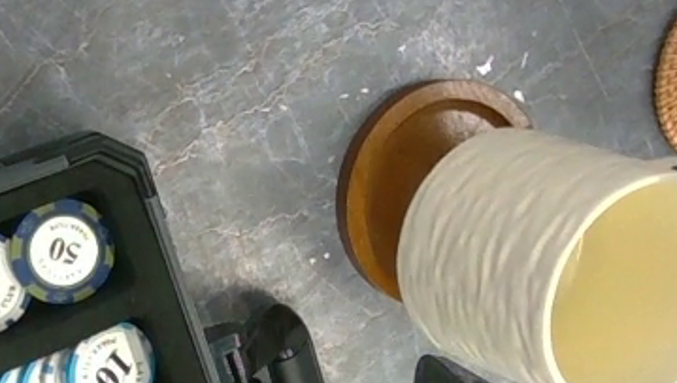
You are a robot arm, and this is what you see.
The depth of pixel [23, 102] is thirty-two centimetres.
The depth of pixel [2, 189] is twenty-seven centimetres.
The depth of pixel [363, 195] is thirty-eight centimetres.
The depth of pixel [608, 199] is twenty-nine centimetres.
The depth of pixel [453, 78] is forty-one centimetres.
